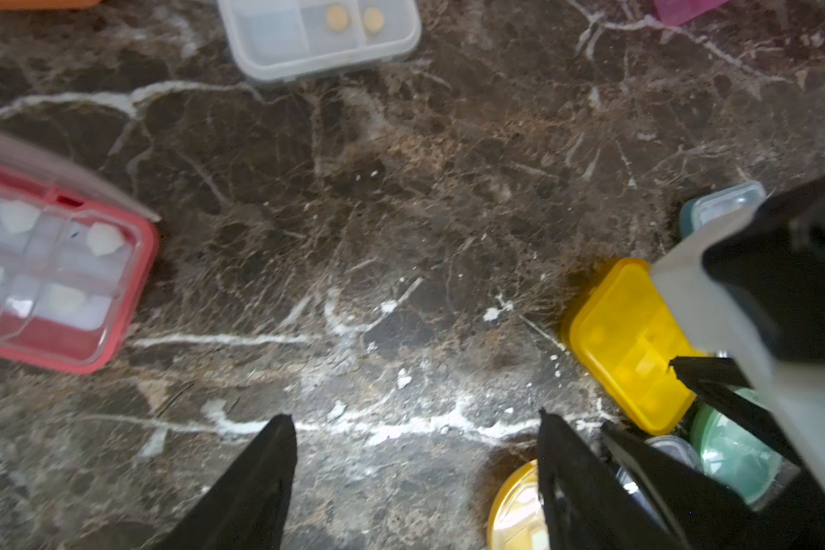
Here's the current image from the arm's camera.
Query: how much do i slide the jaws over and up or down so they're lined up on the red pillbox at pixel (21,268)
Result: 170 millimeters to the left, then 7 millimeters up
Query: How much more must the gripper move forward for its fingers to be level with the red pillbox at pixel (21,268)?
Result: 69 millimeters
